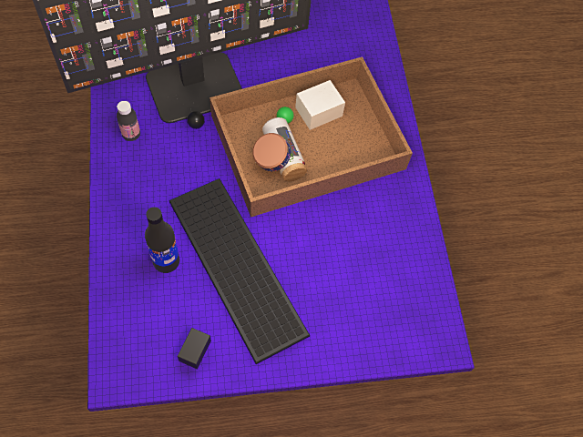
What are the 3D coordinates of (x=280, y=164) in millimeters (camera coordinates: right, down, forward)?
(-26, -123, 1611)

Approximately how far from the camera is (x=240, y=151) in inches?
67.58

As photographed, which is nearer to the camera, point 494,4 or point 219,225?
point 219,225

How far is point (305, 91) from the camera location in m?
1.73

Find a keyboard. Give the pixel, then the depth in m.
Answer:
(239, 271), 1.564 m

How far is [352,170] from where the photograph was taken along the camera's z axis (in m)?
1.62

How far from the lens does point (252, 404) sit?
6.740ft

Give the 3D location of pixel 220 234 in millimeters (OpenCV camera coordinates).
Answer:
(-160, 36, 1599)

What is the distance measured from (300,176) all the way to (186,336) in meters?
0.46

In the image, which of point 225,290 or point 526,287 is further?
point 526,287

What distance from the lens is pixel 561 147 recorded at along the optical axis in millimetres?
2518

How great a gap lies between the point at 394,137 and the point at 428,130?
855 millimetres

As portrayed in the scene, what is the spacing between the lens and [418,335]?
60.40 inches

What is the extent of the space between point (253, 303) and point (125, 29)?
65.4cm

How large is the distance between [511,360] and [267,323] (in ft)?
3.24

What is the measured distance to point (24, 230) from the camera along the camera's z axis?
2.26m

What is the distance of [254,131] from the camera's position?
5.725 ft

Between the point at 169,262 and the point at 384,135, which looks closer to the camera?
the point at 169,262
